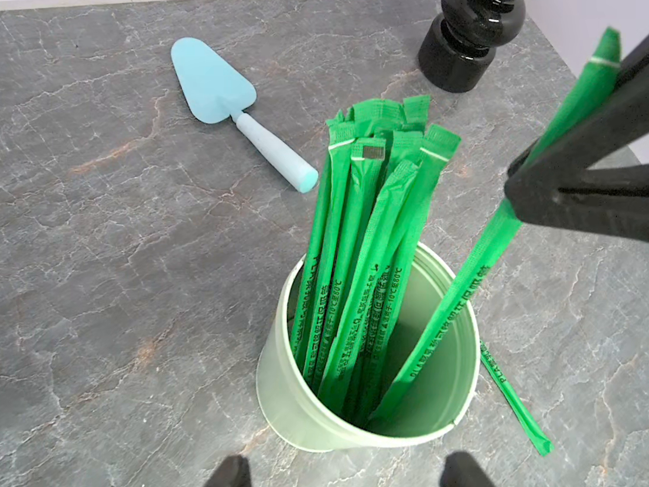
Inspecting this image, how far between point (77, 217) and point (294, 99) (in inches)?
9.70

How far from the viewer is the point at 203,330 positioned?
326 millimetres

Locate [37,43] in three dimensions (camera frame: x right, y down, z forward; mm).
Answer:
(-281, -184, 405)

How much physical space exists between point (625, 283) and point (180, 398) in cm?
49.8

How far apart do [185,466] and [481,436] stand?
24.6 centimetres

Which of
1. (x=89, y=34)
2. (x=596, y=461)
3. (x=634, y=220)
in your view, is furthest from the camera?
(x=89, y=34)

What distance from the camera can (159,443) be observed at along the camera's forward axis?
0.940 feet

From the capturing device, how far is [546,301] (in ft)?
1.37

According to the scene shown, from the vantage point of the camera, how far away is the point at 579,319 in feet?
1.38

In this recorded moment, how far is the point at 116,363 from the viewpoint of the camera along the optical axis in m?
0.30

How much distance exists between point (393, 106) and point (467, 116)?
1.329 ft

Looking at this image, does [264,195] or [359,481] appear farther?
[264,195]

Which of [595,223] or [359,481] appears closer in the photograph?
[595,223]

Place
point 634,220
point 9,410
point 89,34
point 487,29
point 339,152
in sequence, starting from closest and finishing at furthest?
point 634,220
point 339,152
point 9,410
point 89,34
point 487,29

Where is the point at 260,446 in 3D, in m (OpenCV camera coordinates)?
(-0.048, 0.145, 0.300)

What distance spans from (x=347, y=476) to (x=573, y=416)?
0.23m

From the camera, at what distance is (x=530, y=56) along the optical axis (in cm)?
60.4

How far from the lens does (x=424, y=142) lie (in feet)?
0.49

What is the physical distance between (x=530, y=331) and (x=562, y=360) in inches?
1.61

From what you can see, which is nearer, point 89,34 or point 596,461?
point 596,461

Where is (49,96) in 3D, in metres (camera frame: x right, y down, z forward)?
(-0.256, -0.128, 0.383)

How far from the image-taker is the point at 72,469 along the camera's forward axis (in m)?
0.27

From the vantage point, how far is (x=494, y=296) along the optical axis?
405 mm
